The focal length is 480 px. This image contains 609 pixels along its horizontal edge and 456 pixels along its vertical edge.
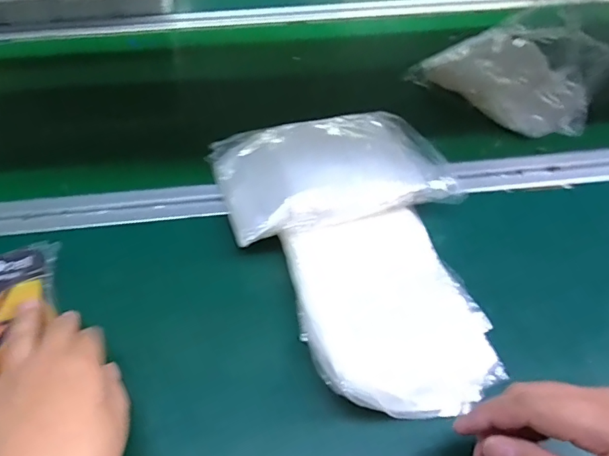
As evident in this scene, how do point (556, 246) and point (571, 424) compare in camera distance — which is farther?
point (556, 246)

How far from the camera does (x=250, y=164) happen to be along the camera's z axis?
1.444 feet

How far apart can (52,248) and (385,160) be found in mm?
291

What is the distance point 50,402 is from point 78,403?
0.01 m

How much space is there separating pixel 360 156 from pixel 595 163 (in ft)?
0.87

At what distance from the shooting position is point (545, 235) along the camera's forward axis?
44.4cm

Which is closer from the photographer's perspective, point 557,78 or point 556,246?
point 556,246

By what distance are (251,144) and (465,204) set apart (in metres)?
0.20

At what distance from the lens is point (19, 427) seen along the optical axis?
0.23 m

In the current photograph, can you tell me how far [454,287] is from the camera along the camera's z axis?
1.261ft

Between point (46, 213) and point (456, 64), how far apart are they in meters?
0.46

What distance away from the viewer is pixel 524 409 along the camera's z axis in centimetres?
24.8

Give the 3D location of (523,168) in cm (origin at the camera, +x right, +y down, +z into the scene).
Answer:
(22.0, -5.7, 51.2)

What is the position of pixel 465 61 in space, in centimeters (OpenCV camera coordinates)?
(17.2, -17.8, 55.4)

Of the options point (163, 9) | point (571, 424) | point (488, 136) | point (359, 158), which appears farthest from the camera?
point (163, 9)

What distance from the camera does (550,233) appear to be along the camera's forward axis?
1.465 feet

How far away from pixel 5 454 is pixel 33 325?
100 millimetres

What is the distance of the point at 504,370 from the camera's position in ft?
1.10

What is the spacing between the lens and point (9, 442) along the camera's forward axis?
22.1cm

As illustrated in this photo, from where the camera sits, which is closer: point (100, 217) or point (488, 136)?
point (100, 217)

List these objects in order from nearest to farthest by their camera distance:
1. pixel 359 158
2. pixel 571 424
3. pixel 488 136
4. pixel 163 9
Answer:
pixel 571 424 → pixel 359 158 → pixel 488 136 → pixel 163 9

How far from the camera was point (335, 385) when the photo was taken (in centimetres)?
30.8

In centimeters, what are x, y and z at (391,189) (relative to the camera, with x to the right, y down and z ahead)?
(7.4, -3.1, 42.9)
